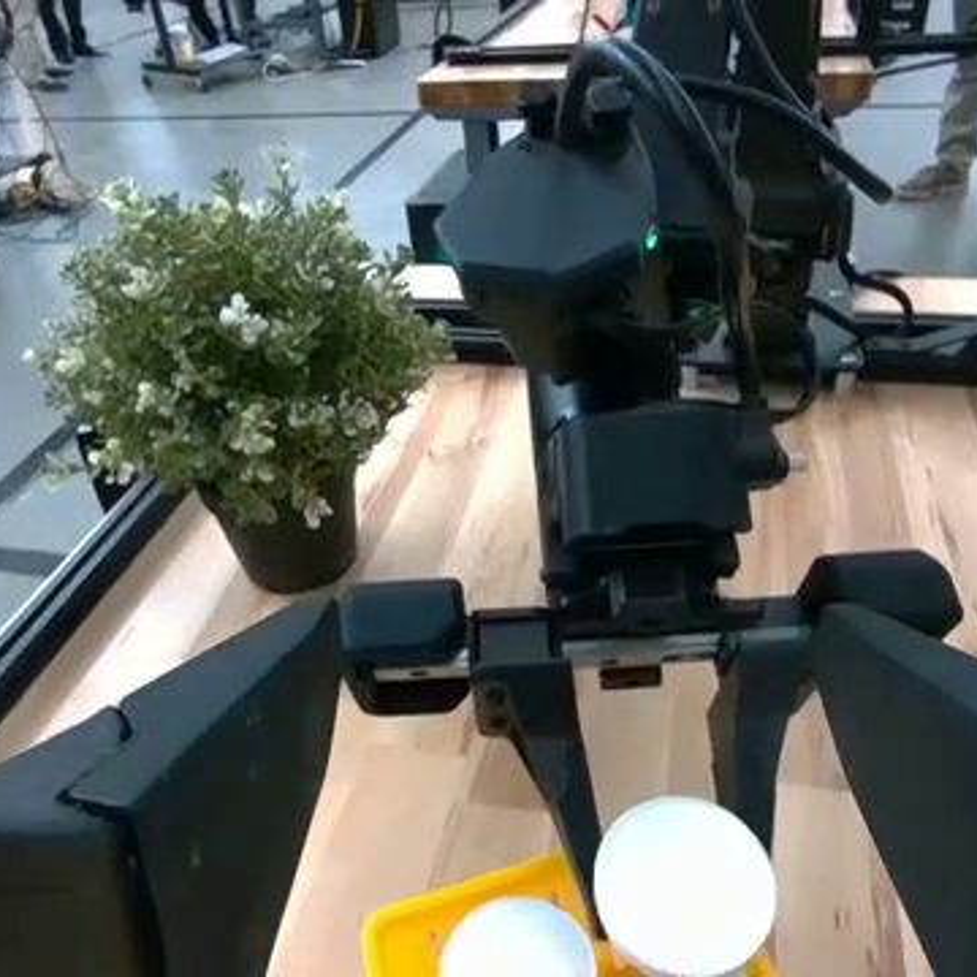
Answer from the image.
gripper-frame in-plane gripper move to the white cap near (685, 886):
Right: 0.031 m, down: 0.106 m
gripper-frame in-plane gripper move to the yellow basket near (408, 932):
Left: 0.043 m, down: 0.165 m
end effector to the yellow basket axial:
0.112 m
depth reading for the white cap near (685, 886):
0.213 m
